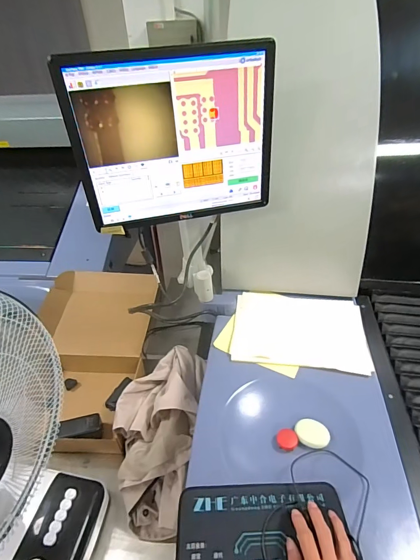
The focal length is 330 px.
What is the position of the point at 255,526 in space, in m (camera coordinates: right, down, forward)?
(0.069, 0.376, 0.508)

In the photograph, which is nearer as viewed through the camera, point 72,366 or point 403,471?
point 403,471

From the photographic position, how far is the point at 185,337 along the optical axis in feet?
4.76

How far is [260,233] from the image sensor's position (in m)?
0.88

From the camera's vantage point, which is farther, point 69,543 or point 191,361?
point 191,361

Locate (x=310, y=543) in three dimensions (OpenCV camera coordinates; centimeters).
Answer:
(13.3, 35.1, 44.4)

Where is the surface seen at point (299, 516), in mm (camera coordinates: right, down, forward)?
(131, 345, 486)

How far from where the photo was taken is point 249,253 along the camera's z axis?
2.986 feet

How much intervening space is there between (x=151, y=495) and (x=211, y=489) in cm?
29.4

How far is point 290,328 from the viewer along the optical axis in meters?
0.84

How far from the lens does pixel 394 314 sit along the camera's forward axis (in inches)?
34.12

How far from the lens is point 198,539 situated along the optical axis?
0.50 meters

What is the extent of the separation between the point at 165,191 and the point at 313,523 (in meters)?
0.61

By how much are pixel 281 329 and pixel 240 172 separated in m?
0.40

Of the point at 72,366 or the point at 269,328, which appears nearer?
the point at 269,328

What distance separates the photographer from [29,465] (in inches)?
26.08

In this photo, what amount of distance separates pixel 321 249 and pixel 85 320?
83.8 cm

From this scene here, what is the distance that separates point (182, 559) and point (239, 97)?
0.75 metres

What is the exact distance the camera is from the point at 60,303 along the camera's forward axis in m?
1.18

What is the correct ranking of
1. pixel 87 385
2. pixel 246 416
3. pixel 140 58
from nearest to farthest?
pixel 140 58 → pixel 246 416 → pixel 87 385

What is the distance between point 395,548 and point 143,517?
0.51 metres

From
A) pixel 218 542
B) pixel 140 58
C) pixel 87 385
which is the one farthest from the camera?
pixel 87 385

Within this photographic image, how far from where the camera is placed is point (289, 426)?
2.142ft
